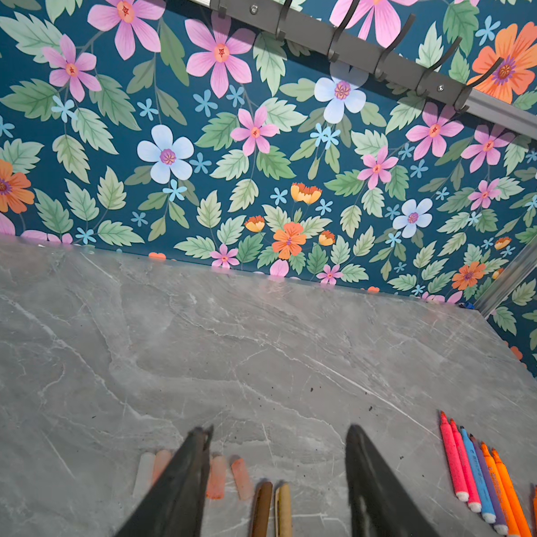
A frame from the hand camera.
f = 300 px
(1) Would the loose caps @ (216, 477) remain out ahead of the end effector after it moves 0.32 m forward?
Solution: nope
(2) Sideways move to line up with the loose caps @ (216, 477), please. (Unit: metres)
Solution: left by 0.066
